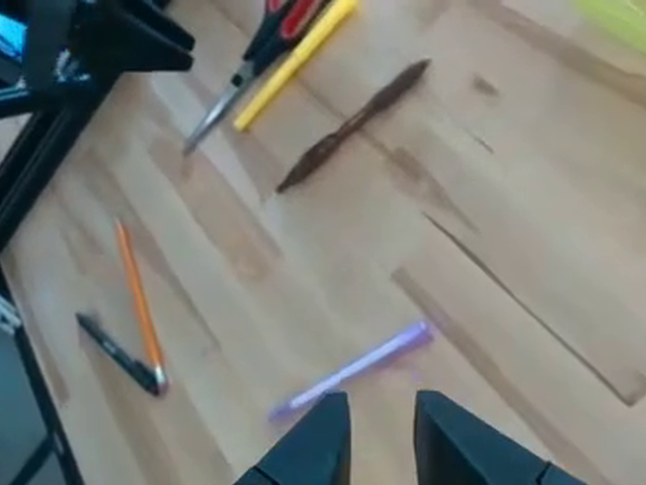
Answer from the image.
Is the yellow pen at (306,46) sitting left or right of the fingertips? Use a full sentence. Answer: With respect to the fingers, the yellow pen at (306,46) is located on the left.
Test item: indicate whether the scissors is located left or right of the gripper. Use a full sentence. Answer: In this image, the scissors sits on the gripper's left.
How far does the arm still need to advance before the fingertips are even with the yellow pen at (306,46)? Use cm. Round it. Use a full sentence. Answer: The axial distance from the jaws to the yellow pen at (306,46) is 40cm.
Relative to my gripper, is the black pen at (136,370) on the left or the right? Use a full sentence. Answer: From the hand's current position, the black pen at (136,370) is to the left.
